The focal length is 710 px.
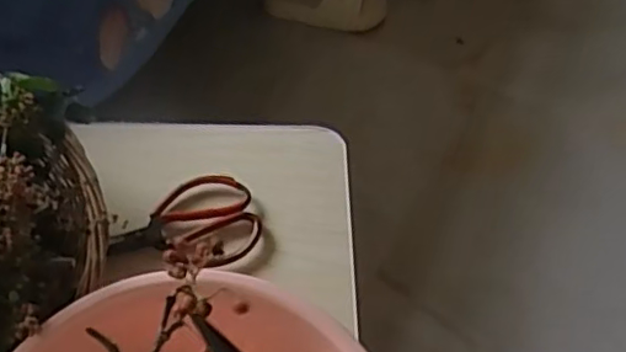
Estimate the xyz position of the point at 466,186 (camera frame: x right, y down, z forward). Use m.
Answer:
(0.265, 0.018, 1.265)

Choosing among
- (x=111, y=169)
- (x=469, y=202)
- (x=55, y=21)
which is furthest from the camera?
(x=469, y=202)

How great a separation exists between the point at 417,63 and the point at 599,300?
54.1cm

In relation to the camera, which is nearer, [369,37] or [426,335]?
[426,335]

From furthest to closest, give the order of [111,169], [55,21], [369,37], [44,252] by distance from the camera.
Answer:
1. [369,37]
2. [55,21]
3. [111,169]
4. [44,252]

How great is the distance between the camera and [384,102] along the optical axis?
1.361 m

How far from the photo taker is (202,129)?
2.532ft

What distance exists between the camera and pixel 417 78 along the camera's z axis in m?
1.388

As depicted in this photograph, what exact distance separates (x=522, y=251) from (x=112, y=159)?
769 mm

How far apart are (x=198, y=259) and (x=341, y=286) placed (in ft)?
0.477

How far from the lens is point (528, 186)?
1243 mm

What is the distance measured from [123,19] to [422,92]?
1.927 feet

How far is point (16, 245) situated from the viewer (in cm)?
55.1

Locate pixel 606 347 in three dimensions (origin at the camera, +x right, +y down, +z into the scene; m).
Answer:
(0.469, 0.275, 1.195)

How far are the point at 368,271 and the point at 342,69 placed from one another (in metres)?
0.441

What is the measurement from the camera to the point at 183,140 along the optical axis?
30.12 inches

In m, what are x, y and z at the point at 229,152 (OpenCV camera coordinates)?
(-0.091, -0.026, 0.769)

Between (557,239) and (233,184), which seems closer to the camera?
(233,184)

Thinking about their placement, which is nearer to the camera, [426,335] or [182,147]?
[182,147]

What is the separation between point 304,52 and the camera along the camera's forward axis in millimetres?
1447

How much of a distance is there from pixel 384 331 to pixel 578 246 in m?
0.363

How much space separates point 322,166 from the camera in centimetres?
77.6

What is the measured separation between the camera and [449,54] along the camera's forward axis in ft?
4.782
